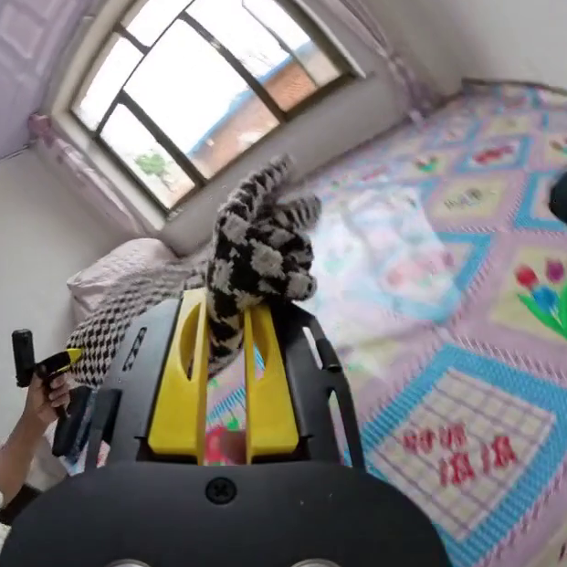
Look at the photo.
1. What is the depth value of the surface at (158, 130)?
Roughly 1.64 m.
2. The surface at (277, 438) or the surface at (439, 365): which one is farther away from the camera?
The surface at (439, 365), it's more distant.
3. Find the depth of the surface at (233, 68).
1.34 m, roughly.
4. Camera distance of the surface at (223, 94)?
Around 1.46 m.
5. Need to know how much deeper the surface at (171, 208) is than the surface at (425, 413).
It's 1.82 m deeper.
6. Find the real distance, not the image one, between the surface at (277, 438) and the surface at (425, 413).
Best guess: 0.25 m.
7. Tell me how far it is between the surface at (223, 94) and the surface at (233, 68).
That's roughly 0.20 m.
